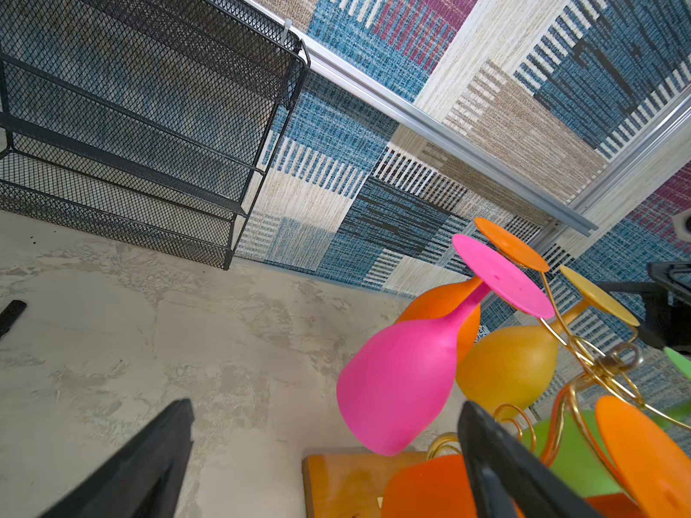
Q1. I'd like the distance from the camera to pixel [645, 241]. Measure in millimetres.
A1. The depth of pixel [645, 241] is 688 millimetres.

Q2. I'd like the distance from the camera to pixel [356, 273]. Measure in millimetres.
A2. The depth of pixel [356, 273] is 759 millimetres.

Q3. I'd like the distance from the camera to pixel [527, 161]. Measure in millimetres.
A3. The depth of pixel [527, 161] is 674 millimetres.

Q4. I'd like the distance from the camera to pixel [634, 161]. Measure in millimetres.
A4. The depth of pixel [634, 161] is 717 millimetres.

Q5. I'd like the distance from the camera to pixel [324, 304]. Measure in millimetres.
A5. The depth of pixel [324, 304] is 627 millimetres.

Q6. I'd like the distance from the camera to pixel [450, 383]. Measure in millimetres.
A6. The depth of pixel [450, 383] is 243 millimetres.

